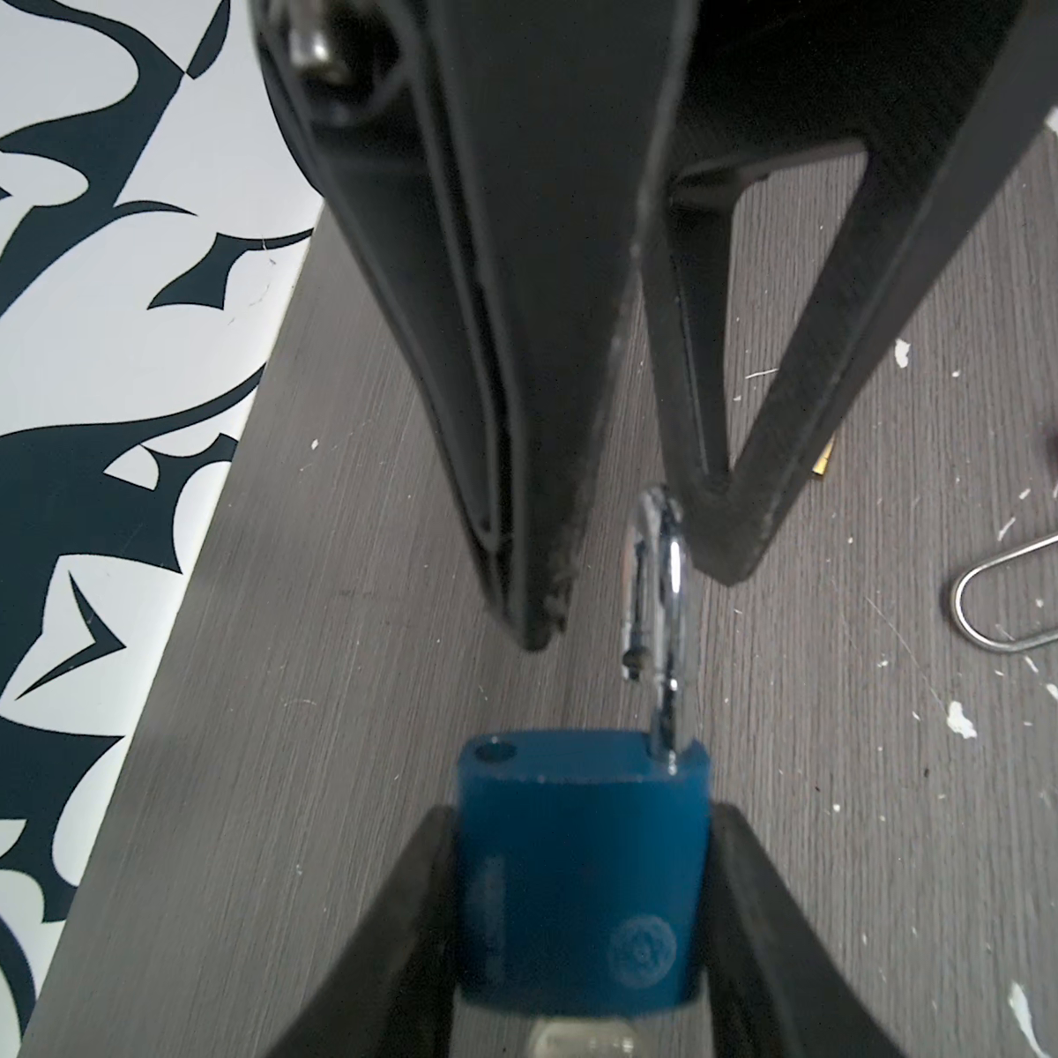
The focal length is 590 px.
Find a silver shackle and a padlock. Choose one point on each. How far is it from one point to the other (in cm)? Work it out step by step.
Silver shackle: pixel (659, 585), depth ≈ 8.8 cm
Padlock: pixel (583, 809), depth ≈ 8.2 cm
Gap across the image ≈ 3.1 cm
Depth gap = 8.8 − 8.2 = 0.6 cm
Straight-line distance = √(gap across the image² + depth gap²) = √(3.1² + 0.6²) = 3.2 cm
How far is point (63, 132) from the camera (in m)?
0.45
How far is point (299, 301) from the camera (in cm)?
54.0
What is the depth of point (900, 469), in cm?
23.5
